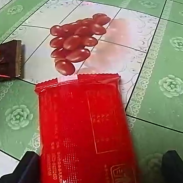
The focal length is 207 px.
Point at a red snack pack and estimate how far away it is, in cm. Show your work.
Position in the image: (90, 158)
Edge pixels: (40, 159), (135, 154)
Size in the image = sqrt((135 - 40)^2 + (159 - 154)^2) = 95 px
Real size ≈ 5.4 cm
Distance = focal length * real size / size in the image = 207 * 5.4 / 95 = 11.8 cm
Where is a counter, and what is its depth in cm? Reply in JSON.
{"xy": [178, 44], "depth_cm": 18.7}
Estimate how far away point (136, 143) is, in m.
0.129
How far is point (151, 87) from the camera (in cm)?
15.5
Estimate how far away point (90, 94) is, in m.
0.134
